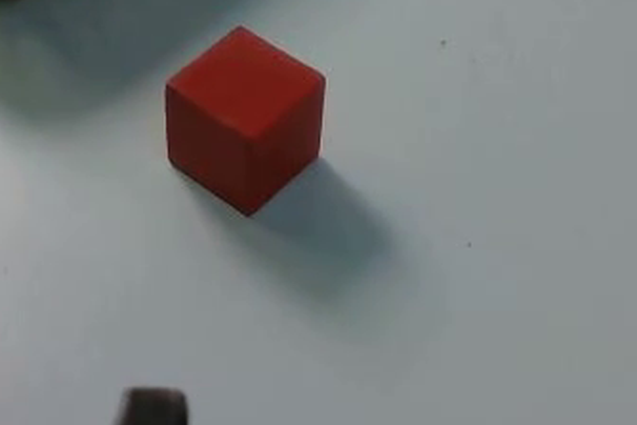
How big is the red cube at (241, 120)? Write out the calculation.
True size ~ 6.7 cm
Opposite edges: (200, 181), (287, 54)
Size in the image = sqrt((287 - 200)**2 + (181 - 54)**2) = 154 px
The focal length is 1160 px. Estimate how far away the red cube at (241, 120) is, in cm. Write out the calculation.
Distance = focal length * true size / size in the image = 1160 * 6.7 / 154 = 50.5 cm
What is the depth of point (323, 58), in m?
0.571
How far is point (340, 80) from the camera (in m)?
0.560
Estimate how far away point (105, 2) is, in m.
0.606
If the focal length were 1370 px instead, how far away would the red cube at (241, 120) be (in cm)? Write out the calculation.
Distance = focal length * true size / size in the image = 1370 * 6.7 / 154 = 59.6 cm
